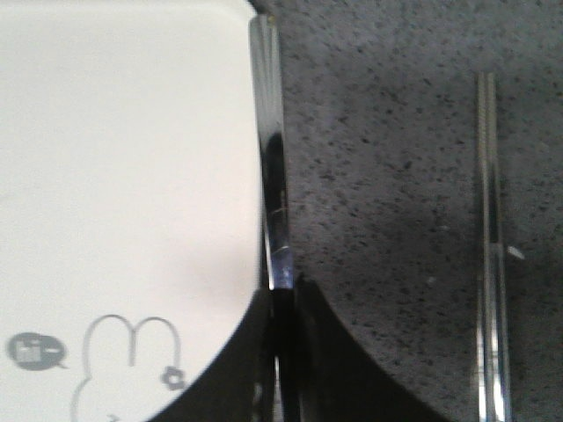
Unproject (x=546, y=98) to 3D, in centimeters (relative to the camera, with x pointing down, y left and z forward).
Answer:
(-4.5, -11.9, 19.4)

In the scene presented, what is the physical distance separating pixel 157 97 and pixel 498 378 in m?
0.202

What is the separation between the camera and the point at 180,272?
20.8 centimetres

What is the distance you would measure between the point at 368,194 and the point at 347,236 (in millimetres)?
21

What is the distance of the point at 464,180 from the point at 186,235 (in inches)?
5.17

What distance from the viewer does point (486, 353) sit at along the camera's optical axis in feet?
0.615

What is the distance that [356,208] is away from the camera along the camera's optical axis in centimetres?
20.0

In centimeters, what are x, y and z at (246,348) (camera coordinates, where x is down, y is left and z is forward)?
(2.8, 0.6, 8.3)

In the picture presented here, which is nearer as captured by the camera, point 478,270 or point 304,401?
point 304,401

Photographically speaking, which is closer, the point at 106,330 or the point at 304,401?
the point at 304,401

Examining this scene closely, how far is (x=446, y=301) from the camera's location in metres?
0.192

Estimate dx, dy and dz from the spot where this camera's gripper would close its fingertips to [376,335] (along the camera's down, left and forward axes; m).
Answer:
(0.028, -0.041, 0.078)

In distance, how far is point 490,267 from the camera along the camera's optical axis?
0.188 metres

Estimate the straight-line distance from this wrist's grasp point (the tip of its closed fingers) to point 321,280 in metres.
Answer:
0.085

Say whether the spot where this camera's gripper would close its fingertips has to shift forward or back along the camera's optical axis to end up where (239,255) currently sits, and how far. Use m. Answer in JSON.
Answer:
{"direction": "forward", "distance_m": 0.088}

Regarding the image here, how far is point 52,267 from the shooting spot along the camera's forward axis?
21.7 cm

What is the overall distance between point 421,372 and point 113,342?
14.3cm

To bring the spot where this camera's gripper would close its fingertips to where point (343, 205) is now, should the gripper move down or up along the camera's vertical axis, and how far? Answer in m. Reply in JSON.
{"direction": "up", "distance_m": 0.030}

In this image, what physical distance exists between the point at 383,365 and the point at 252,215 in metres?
0.089

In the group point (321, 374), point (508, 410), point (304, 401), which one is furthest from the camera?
point (508, 410)

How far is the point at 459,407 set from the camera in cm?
18.8

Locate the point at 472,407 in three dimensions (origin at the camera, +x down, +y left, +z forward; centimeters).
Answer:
(8.8, -8.3, 18.7)

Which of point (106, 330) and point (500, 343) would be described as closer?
point (500, 343)

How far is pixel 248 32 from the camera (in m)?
0.124

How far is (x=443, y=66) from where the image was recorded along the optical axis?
0.201 meters

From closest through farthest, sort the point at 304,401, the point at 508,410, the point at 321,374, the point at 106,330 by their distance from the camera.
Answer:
the point at 321,374
the point at 304,401
the point at 508,410
the point at 106,330

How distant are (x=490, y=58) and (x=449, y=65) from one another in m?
0.018
